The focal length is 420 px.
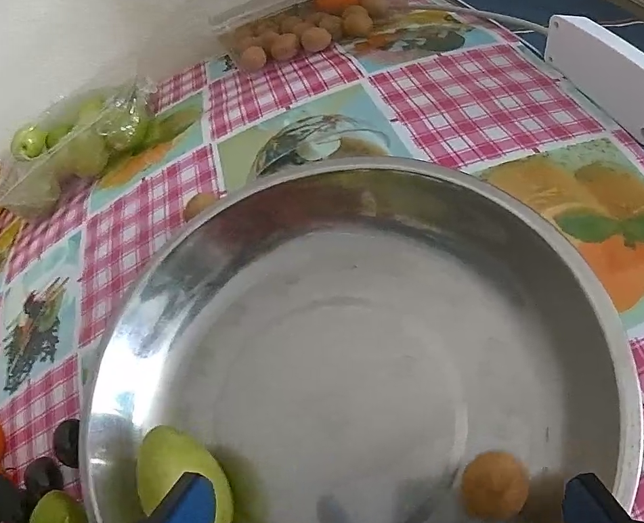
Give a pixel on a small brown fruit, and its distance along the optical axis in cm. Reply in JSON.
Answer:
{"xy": [495, 484], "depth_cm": 12.1}

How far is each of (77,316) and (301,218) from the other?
177 mm

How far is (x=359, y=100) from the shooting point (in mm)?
285

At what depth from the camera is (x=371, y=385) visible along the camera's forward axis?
6.70 inches

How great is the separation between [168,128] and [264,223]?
0.211 meters

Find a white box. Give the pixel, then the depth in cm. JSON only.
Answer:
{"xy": [618, 73], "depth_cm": 20.2}

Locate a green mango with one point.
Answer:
[171, 475]

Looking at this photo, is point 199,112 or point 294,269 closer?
point 294,269

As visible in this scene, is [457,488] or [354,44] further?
[354,44]

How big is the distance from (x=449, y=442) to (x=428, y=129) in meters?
0.190

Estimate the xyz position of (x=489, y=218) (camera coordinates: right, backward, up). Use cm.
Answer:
(7.1, -16.9, 2.1)

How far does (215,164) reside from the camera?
0.291 meters

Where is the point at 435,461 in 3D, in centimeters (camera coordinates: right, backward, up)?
(4.3, -14.4, -7.7)

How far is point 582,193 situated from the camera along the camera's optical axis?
19.4 cm

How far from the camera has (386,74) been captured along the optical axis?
0.296 metres

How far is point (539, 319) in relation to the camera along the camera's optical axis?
0.502 feet

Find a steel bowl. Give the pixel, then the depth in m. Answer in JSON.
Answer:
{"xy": [321, 231], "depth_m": 0.215}

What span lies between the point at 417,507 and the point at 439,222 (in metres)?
0.126

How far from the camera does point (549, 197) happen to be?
19.8 cm

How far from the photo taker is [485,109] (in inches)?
9.88

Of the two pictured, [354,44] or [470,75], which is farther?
[354,44]
